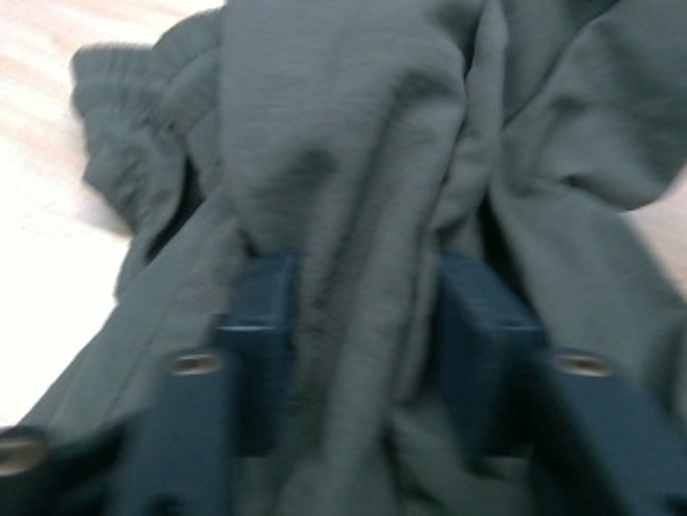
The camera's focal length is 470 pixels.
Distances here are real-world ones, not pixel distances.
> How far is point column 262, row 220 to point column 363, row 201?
2.4 cm
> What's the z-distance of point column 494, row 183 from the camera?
13.9 cm
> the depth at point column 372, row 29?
12.3 cm
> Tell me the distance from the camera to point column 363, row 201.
10.8 cm
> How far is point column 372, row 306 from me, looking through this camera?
9.8 cm
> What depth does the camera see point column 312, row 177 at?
10.6 cm
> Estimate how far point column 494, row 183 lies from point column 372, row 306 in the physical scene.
6.4 cm
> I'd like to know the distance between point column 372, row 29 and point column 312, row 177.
4.8 cm
